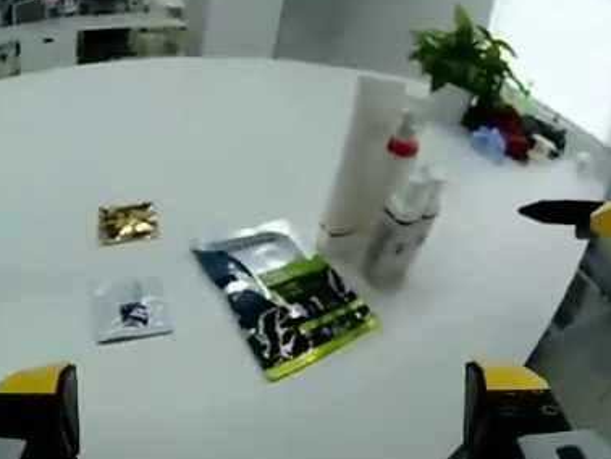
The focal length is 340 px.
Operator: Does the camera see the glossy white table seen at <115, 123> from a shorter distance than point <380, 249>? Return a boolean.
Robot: False
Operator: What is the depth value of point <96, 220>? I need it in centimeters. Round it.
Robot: 31 cm
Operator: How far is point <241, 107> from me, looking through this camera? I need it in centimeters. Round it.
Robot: 67 cm
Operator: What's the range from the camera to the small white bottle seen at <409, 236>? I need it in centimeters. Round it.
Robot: 31 cm
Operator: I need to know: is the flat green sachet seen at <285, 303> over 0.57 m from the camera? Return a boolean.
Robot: False
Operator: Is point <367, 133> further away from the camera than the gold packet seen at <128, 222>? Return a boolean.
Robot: False
